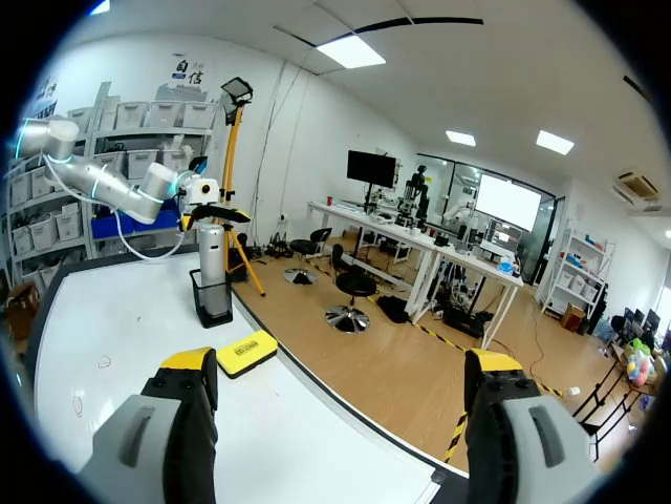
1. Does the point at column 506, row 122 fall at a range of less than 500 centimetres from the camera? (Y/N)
Y
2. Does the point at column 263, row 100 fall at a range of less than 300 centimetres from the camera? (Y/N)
Y
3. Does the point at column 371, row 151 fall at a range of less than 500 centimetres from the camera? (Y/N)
Y
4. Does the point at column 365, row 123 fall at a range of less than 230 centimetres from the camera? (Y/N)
N
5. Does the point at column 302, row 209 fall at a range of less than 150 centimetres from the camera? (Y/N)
N
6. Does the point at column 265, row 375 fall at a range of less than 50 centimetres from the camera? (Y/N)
Y
